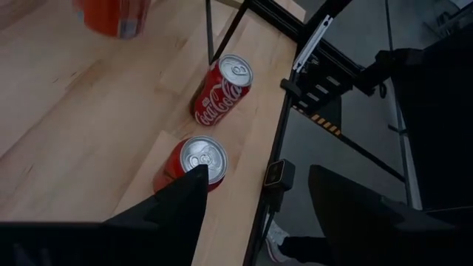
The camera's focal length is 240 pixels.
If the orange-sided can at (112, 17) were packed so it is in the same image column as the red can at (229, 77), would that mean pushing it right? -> Yes
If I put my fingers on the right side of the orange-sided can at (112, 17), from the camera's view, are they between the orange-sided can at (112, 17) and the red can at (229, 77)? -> Yes
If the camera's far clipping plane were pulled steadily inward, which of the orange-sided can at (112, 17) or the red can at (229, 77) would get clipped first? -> The red can
